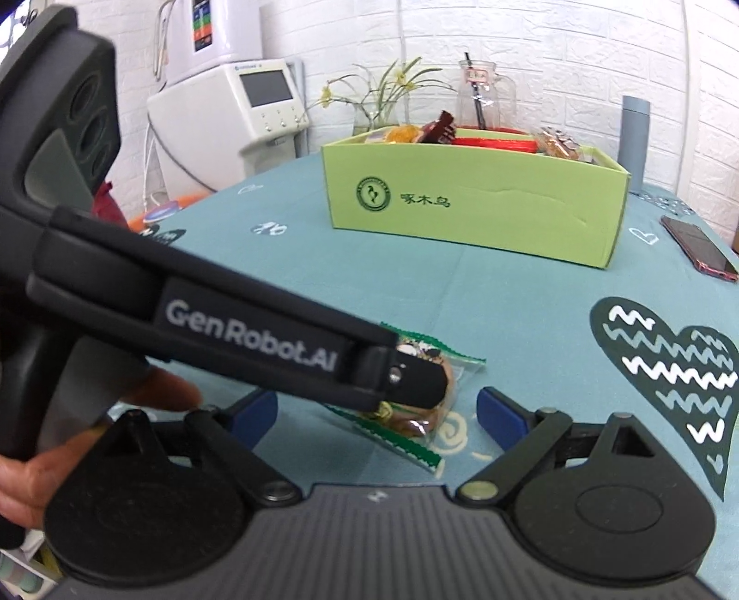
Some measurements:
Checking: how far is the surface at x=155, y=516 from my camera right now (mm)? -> 40 mm.
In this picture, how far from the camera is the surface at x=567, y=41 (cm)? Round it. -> 47 cm.
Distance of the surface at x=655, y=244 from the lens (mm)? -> 305 mm.
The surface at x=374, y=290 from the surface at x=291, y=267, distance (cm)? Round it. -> 8 cm.
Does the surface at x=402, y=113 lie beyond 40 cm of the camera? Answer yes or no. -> Yes.
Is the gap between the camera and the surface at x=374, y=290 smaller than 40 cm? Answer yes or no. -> Yes.
